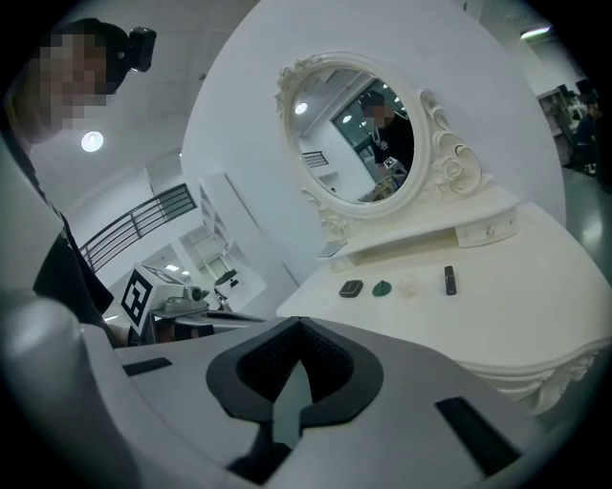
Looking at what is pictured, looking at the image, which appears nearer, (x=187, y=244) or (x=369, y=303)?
(x=369, y=303)

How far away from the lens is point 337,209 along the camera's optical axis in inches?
24.14

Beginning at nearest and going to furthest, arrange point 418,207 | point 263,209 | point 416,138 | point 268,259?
point 416,138
point 418,207
point 263,209
point 268,259

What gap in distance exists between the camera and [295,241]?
1.05 meters

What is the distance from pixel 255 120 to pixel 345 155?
661mm

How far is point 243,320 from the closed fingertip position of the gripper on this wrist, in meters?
0.09

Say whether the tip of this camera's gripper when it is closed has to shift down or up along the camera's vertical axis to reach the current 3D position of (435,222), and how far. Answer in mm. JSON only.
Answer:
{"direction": "up", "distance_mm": 117}

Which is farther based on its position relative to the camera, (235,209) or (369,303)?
(235,209)

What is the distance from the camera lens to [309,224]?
883 mm

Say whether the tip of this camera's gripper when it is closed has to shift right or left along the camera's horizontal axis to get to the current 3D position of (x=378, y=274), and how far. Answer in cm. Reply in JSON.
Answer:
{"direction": "right", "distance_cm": 25.4}

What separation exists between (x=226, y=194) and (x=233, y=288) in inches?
66.99

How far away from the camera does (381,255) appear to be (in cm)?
54.2

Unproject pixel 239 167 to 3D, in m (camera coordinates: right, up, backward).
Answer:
(-0.526, 0.637, -1.041)

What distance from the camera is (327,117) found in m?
0.46

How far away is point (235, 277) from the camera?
2.32m

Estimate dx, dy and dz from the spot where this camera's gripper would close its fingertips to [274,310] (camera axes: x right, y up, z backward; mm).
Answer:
(-251, -530, -1101)

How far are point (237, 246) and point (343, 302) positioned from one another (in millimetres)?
1047

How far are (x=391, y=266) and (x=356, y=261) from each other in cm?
17.8

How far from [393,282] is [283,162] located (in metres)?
0.79

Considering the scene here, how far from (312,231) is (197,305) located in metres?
0.78

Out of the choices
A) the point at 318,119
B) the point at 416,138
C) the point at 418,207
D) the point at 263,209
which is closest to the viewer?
the point at 416,138

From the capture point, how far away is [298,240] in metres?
1.02

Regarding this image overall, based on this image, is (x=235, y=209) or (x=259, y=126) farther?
(x=235, y=209)

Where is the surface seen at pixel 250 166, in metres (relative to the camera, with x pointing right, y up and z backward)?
(-0.398, 0.583, -0.955)

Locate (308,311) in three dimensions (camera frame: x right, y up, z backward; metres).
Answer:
(0.016, -0.243, -0.500)

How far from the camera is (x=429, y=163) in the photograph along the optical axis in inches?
12.04

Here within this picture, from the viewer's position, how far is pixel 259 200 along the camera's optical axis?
1.08 metres
